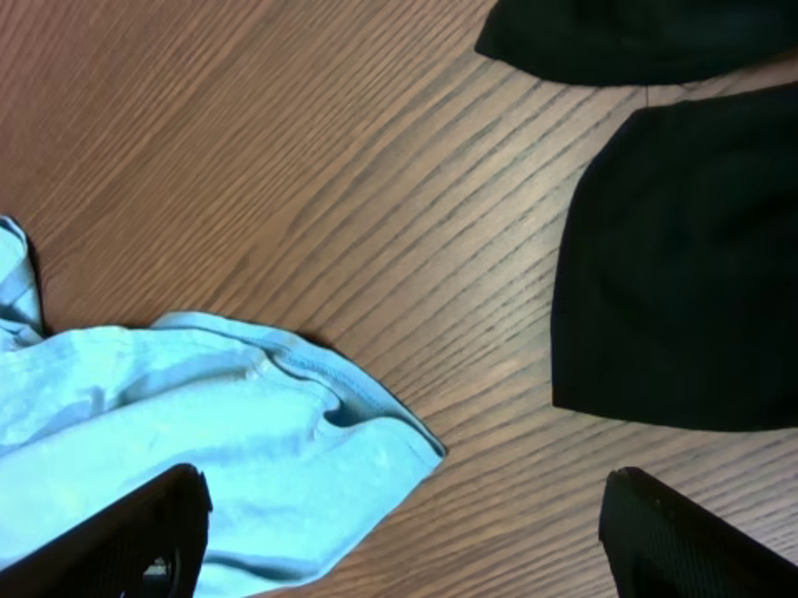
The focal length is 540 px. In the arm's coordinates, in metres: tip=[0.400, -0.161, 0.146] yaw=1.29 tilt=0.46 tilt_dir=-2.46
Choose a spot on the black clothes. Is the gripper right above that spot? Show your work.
Black clothes: pixel (742, 266)
Where the gripper would land: (539, 323)
Offset right in the image ≈ 0.069 m
Offset up in the image ≈ 0.031 m
Image right, in the arm's axes = (cos(yaw), sin(yaw)) = (cos(1.29), sin(1.29)) = (0.277, 0.961)
Image up, in the arm's axes = (-sin(yaw), cos(yaw)) = (-0.961, 0.277)
Move = offset right × image right + offset up × image up = 0.069 × (0.277, 0.961) + 0.031 × (-0.961, 0.277) = (-0.011, 0.075) m
Target = tip + move = (0.400, -0.161) + (-0.011, 0.075) = (0.389, -0.086) m
Length of the move = √((-0.011)² + 0.075²) = 0.076 m
Lined up (within 0.02 m)? 0.076 ≥ 0.02, so no
